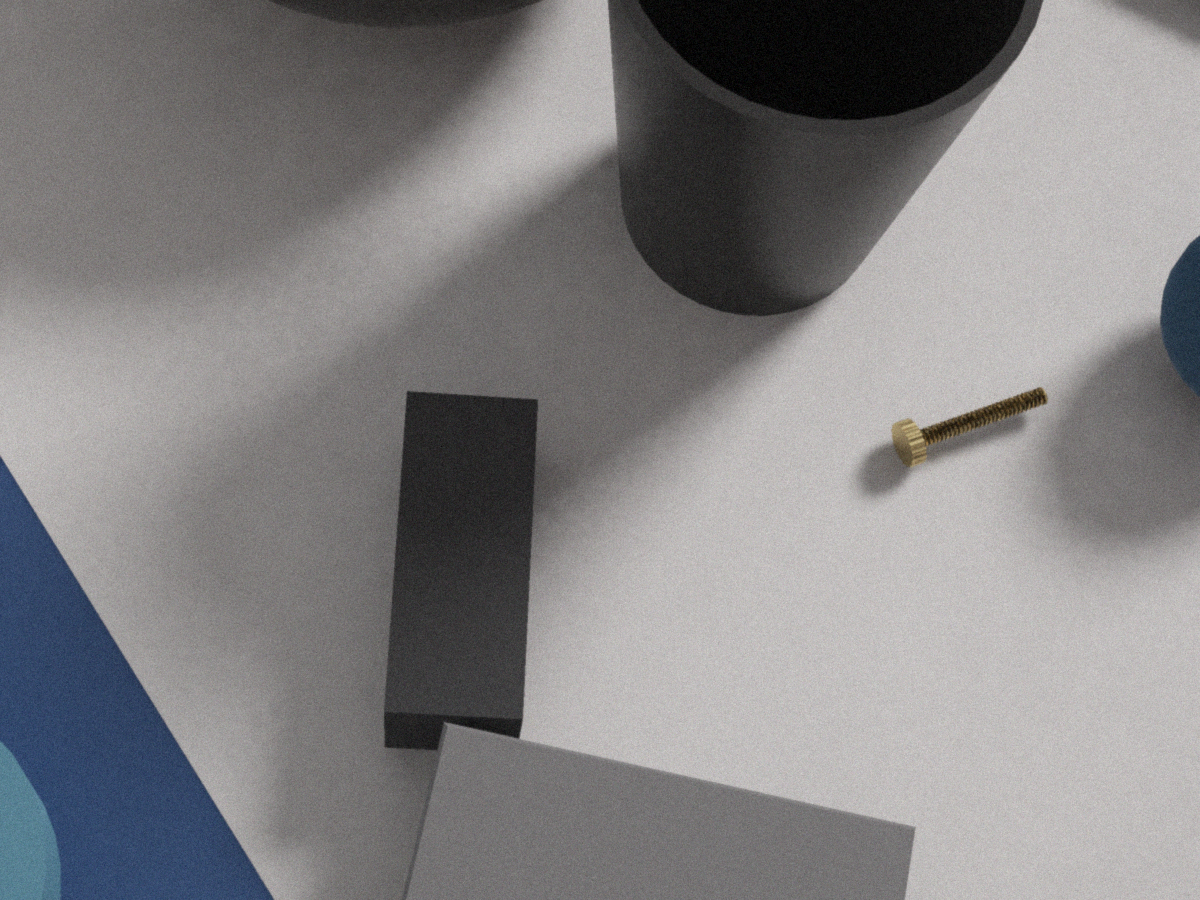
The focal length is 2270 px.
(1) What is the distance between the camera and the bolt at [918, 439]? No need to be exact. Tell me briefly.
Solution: The bolt at [918, 439] sits about 456mm away.
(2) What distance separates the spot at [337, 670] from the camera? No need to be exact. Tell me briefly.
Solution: It's roughly 437mm from the lens.
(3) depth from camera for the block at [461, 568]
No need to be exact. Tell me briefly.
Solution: Estimated at 421mm.
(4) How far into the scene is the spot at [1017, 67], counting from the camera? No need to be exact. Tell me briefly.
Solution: I'd estimate 502mm.
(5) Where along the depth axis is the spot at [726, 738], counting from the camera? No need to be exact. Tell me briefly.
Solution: Maybe 438mm.
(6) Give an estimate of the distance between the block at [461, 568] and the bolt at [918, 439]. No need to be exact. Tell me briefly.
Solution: Roughly 99mm in a straight line.
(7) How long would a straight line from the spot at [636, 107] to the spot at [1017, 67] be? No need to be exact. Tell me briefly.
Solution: 125mm or so.
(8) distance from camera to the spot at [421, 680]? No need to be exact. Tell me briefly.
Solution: Somewhere near 412mm.
